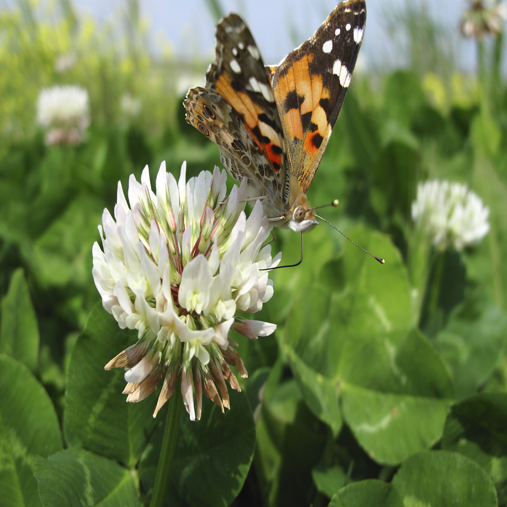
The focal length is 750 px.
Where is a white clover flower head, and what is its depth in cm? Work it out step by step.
Position in the image: (183, 282)
Endpoints: (183, 164), (193, 420)
Span in pixels = √((193 − 183)² + (420 − 164)²) = 256 px
Real span ≈ 2.7 cm
Depth = focal length × real span ÷ span in pixels = 750 × 2.7 ÷ 256 = 7.9 cm
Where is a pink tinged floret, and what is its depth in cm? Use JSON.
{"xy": [187, 391], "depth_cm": 7.6}
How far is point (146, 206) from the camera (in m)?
0.08
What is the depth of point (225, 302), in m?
0.08
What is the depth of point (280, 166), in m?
0.10
